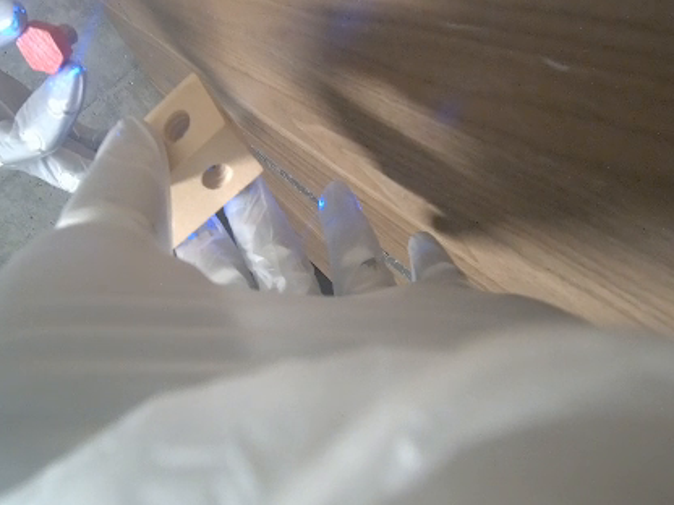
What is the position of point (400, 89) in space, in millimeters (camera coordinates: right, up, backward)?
(25, 62, -156)

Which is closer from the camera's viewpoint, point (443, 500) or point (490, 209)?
point (443, 500)

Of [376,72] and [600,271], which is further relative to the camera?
[376,72]

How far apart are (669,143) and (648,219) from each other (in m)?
0.02

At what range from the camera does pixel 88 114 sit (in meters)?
0.74

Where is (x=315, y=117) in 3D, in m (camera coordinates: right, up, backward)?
(-0.016, 0.081, -0.239)

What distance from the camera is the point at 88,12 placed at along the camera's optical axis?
0.67 m

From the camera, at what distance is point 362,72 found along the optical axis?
0.17m

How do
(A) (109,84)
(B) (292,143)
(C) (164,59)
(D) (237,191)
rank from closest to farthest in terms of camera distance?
(D) (237,191) < (B) (292,143) < (C) (164,59) < (A) (109,84)

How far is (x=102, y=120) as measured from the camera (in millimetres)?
767

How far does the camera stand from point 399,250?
27.4 centimetres

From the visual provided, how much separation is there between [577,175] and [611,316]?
0.06 meters

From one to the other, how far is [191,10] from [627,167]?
308 millimetres

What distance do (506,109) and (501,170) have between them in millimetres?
25

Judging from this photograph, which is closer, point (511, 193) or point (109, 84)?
point (511, 193)

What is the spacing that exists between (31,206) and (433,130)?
3.034 ft

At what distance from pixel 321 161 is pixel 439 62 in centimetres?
15.7

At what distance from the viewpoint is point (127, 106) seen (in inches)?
30.86

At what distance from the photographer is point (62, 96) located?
0.21 meters

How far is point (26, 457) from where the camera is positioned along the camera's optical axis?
39mm

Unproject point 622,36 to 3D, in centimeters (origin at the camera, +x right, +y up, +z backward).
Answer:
(6.2, 4.3, -8.9)

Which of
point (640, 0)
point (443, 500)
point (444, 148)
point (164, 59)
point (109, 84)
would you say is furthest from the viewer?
point (109, 84)

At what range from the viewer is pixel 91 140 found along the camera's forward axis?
279 mm
